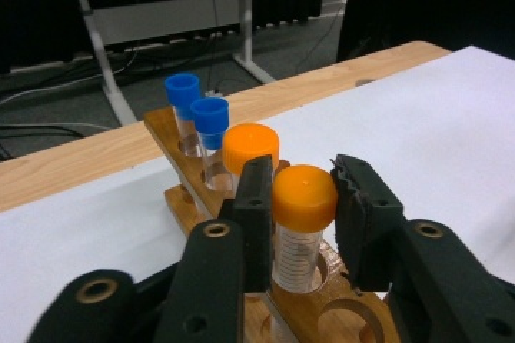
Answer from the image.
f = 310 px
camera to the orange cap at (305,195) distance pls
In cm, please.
9 cm
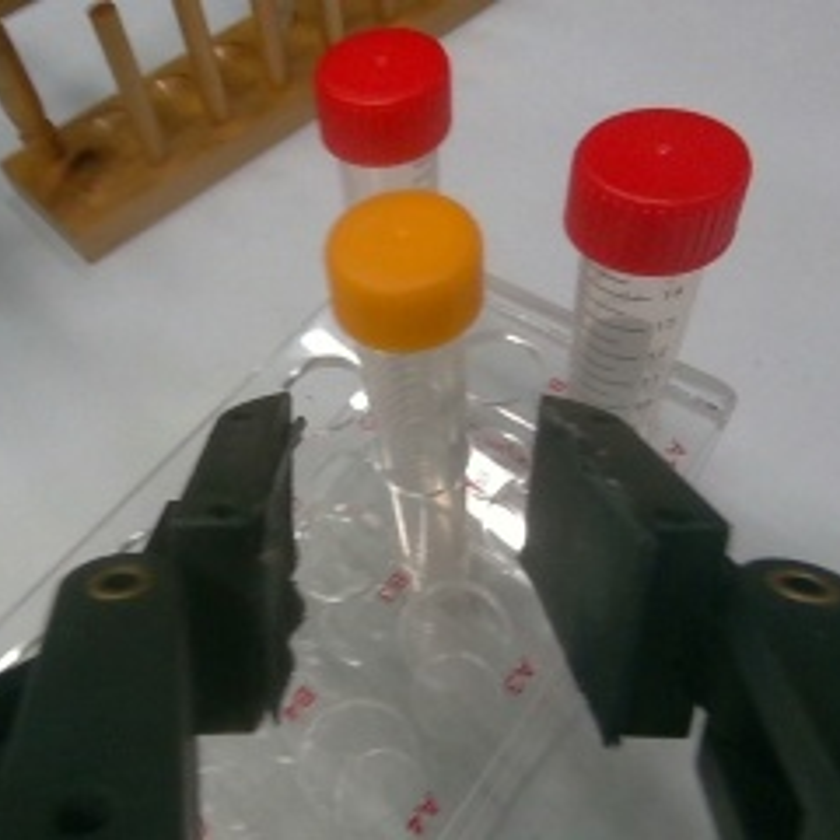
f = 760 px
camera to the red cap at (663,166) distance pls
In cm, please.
9 cm
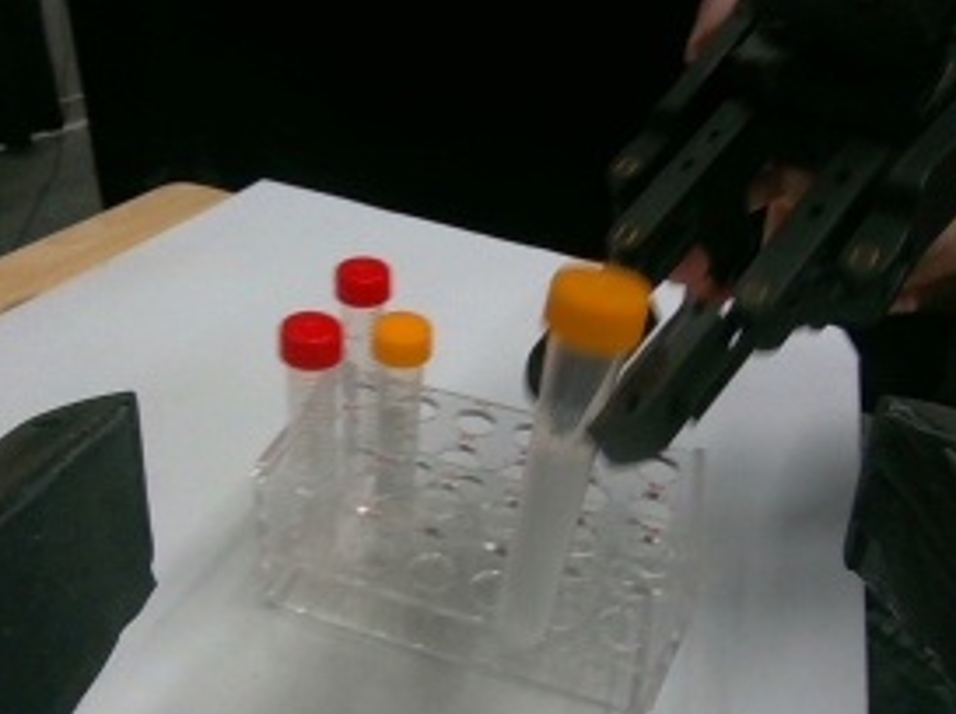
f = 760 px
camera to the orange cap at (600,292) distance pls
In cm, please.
15 cm
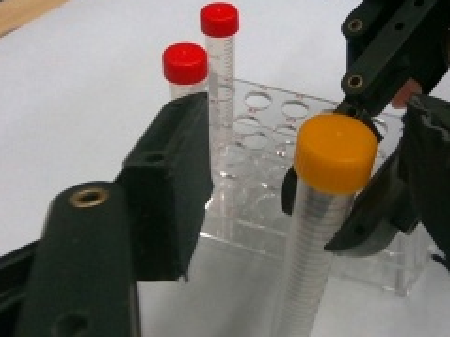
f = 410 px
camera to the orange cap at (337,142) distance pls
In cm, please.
10 cm
